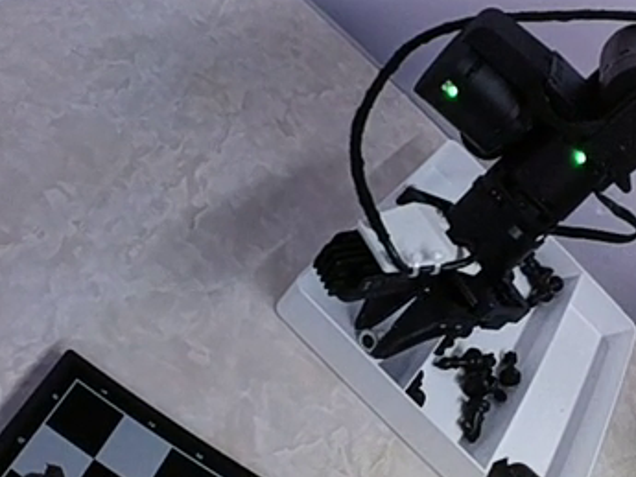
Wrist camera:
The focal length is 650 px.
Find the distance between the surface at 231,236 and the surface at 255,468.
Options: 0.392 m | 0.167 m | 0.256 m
0.167 m

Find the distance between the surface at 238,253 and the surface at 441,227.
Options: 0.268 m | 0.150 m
0.150 m

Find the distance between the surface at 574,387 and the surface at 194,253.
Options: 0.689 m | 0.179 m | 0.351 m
0.351 m

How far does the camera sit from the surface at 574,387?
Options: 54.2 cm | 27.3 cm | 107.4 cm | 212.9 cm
54.2 cm

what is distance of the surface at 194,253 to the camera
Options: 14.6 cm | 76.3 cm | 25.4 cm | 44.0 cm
44.0 cm

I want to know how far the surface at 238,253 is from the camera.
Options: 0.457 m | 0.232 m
0.457 m

